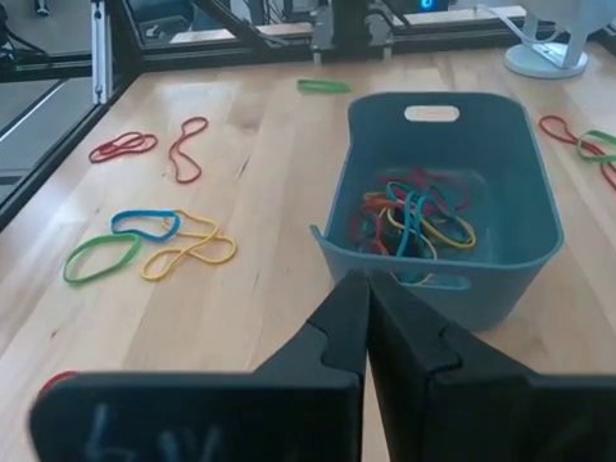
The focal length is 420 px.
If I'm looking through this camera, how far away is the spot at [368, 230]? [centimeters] It's roughly 33.6 centimeters from the lens.
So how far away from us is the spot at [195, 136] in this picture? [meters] It's roughly 0.515 meters from the lens.
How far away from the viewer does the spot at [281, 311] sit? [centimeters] About 30.4 centimeters from the camera.
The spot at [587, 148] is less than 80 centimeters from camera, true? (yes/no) Yes
